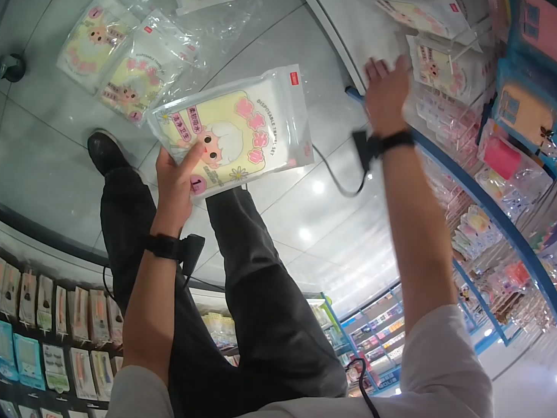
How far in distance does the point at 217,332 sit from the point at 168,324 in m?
1.063

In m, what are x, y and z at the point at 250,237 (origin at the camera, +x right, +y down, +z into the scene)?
(-0.062, 0.063, 0.507)

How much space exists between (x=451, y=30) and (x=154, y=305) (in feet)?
2.518

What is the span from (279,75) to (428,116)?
581mm

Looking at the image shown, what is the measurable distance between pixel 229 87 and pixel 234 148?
0.320ft

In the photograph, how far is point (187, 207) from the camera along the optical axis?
0.368 meters

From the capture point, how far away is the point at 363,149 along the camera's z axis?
34.0cm

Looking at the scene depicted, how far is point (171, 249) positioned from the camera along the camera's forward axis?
34.7 cm

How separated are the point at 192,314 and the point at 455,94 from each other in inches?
36.02

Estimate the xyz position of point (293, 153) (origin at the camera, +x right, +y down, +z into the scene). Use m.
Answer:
(0.027, -0.098, 0.406)

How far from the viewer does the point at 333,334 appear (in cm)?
256.1

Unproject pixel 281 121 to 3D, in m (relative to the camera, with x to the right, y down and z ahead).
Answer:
(0.004, -0.143, 0.365)

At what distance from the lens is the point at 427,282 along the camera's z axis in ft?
0.785

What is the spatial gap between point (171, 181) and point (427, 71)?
729mm

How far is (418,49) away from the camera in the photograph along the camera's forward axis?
0.460 metres

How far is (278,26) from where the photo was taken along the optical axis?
0.531 metres

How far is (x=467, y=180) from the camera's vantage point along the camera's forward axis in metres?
0.449

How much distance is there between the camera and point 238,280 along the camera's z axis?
0.507 m
